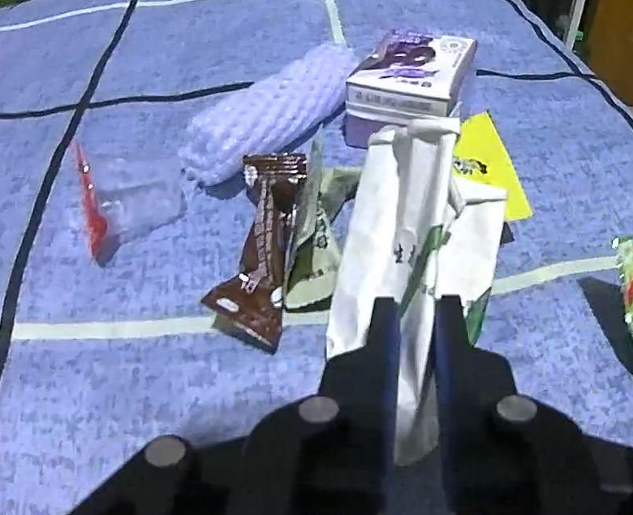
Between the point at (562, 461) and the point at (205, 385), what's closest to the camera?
point at (562, 461)
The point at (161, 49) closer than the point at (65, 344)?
No
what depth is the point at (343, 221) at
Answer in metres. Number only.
0.191
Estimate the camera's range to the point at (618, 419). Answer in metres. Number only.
0.140
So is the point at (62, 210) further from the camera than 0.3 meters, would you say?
No
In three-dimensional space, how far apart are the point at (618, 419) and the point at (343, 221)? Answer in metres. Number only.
0.124
